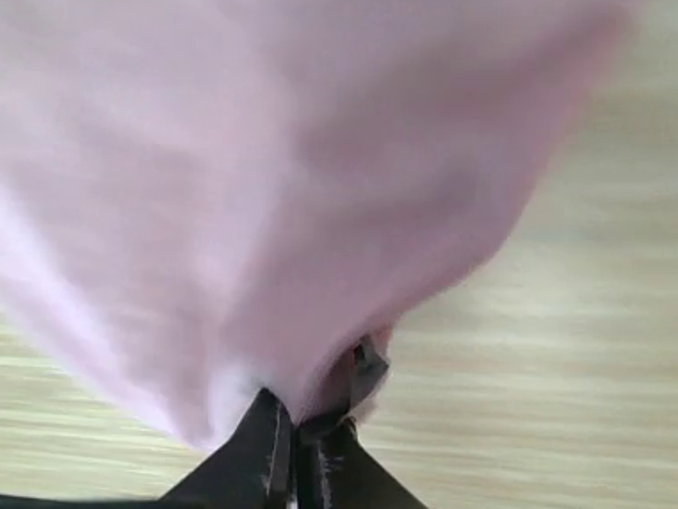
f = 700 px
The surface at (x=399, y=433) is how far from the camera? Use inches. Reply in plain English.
The distance between the lens and the surface at (x=399, y=433) is 8.5 inches.
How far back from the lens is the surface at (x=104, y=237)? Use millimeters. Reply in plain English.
Looking through the camera, the surface at (x=104, y=237) is about 181 millimeters away.
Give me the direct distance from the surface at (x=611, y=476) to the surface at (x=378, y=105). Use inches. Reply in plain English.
The actual distance between the surface at (x=611, y=476) and the surface at (x=378, y=105) is close to 5.3 inches.
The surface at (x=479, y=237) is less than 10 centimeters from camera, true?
No.
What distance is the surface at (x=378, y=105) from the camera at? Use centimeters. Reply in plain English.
The estimated depth of the surface at (x=378, y=105) from the camera is 14.3 centimeters.
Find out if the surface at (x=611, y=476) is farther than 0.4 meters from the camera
No.
